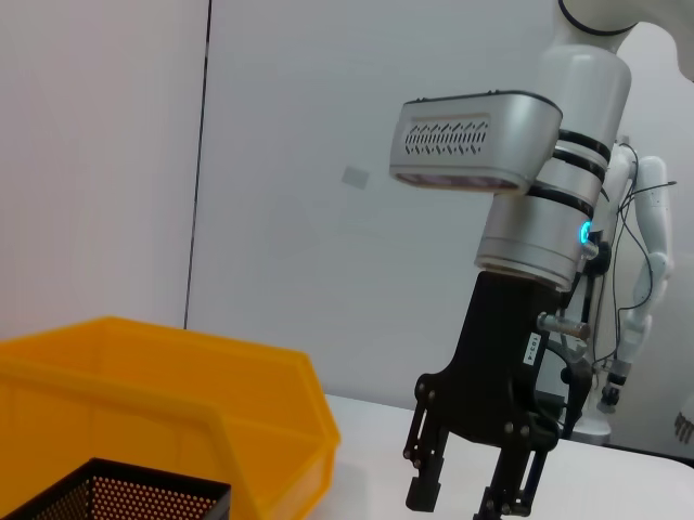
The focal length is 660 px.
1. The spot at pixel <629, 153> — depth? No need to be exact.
The camera is separated from the spot at pixel <629, 153> by 2.20 meters.
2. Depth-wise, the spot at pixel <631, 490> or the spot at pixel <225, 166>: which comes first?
The spot at pixel <631, 490> and the spot at pixel <225, 166> differ in depth, and the closer of them is the spot at pixel <631, 490>.
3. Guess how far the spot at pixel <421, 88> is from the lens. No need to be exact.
The spot at pixel <421, 88> appears at a camera distance of 0.75 meters.
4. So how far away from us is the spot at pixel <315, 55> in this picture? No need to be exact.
In camera coordinates, the spot at pixel <315, 55> has a depth of 0.77 meters.
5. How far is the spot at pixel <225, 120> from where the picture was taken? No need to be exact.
From the lens, the spot at pixel <225, 120> is about 0.81 meters away.
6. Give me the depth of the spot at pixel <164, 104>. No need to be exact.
Looking through the camera, the spot at pixel <164, 104> is about 0.73 meters away.
